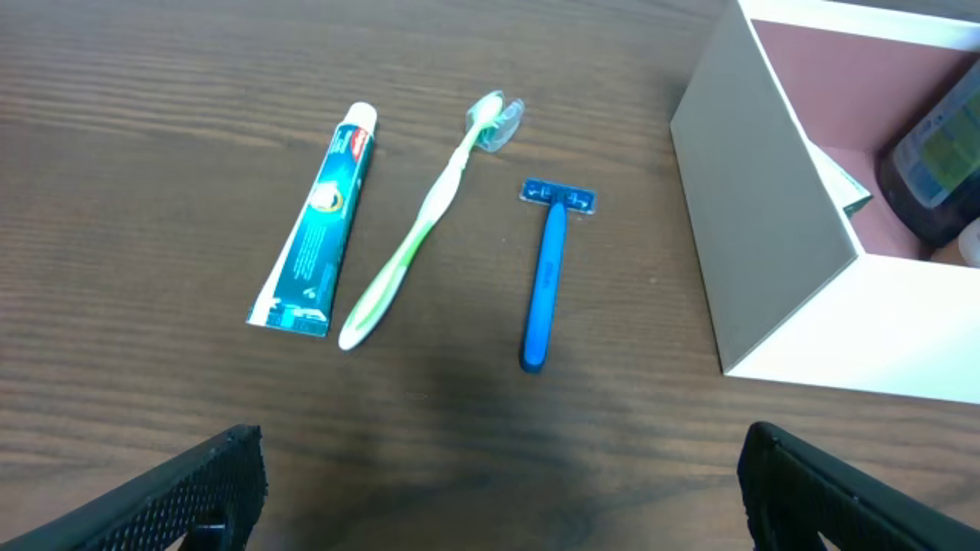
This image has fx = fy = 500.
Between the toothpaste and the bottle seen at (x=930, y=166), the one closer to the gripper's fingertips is the toothpaste.
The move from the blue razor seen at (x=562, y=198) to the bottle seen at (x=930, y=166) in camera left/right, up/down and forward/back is 21.4 cm to the right, 2.0 cm up and 0.6 cm forward.
